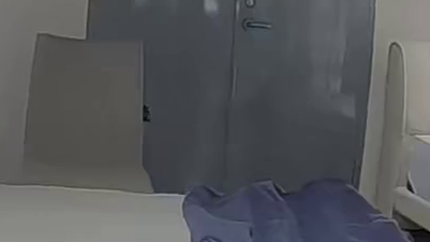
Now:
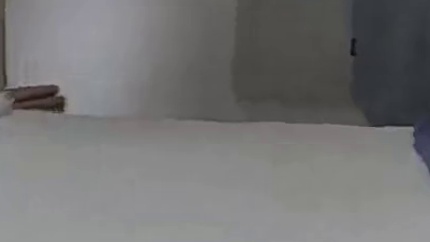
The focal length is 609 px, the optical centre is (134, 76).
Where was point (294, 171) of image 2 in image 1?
[59, 234]
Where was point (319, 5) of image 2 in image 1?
[114, 72]
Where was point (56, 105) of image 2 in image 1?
out of view
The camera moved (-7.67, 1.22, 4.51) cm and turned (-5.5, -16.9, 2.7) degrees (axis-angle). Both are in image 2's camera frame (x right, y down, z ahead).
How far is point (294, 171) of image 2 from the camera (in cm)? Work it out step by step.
Match in image 1: (59, 234)
Lens distortion: too large to triangulate
Estimated depth ≈ 94.1 cm
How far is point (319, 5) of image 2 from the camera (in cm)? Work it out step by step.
Match in image 1: (114, 72)
Lens distortion: too large to triangulate
Estimated depth ≈ 185.5 cm
